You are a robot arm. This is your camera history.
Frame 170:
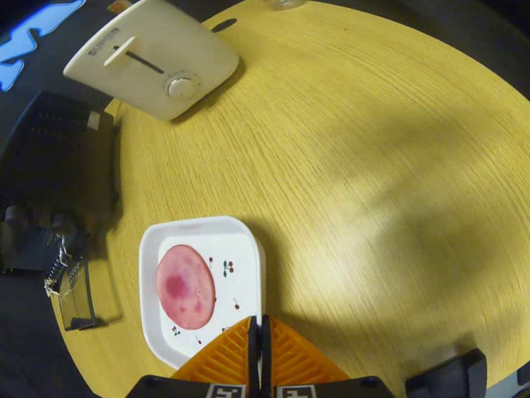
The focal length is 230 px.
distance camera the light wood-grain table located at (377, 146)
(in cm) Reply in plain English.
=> Roughly 13.9 centimeters.
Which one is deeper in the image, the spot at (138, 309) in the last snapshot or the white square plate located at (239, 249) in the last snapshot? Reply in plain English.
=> The spot at (138, 309) in the last snapshot is farther.
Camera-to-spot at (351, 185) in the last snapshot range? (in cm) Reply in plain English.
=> 14.1 centimeters from the camera.
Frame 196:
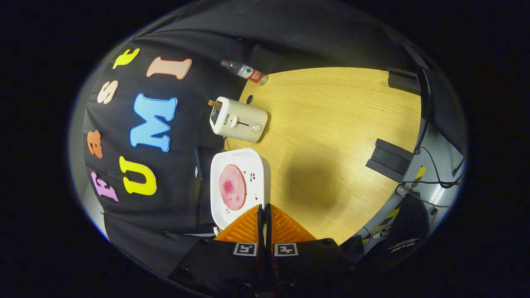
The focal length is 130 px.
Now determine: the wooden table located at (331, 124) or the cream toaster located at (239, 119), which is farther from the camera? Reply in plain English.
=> The cream toaster is further away.
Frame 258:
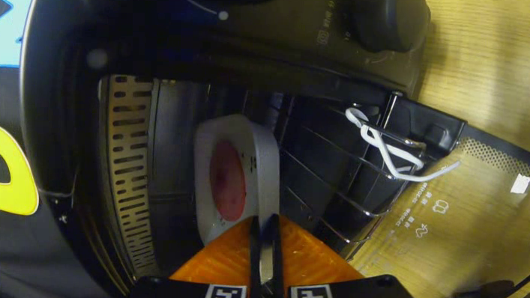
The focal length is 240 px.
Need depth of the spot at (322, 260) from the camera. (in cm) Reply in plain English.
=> That's 9.4 centimeters.
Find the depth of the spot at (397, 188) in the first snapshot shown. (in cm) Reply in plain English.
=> 12.5 centimeters from the camera.
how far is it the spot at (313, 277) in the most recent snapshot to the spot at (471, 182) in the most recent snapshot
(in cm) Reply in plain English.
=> I get 10.3 centimeters.
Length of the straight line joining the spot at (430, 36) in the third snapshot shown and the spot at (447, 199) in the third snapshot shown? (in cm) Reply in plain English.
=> ~11.9 centimeters
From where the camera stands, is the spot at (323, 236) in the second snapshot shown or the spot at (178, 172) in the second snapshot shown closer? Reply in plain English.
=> Pretty sure it's the spot at (323, 236) in the second snapshot shown.
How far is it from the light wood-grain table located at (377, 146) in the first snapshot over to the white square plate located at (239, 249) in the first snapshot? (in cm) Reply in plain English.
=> That's roughly 12.6 centimeters.
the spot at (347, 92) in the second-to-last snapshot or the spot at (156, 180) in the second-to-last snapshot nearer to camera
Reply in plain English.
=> It looks like the spot at (347, 92) in the second-to-last snapshot is nearer.
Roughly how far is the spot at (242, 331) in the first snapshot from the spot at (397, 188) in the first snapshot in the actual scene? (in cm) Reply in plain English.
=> Approximately 13.3 centimeters.
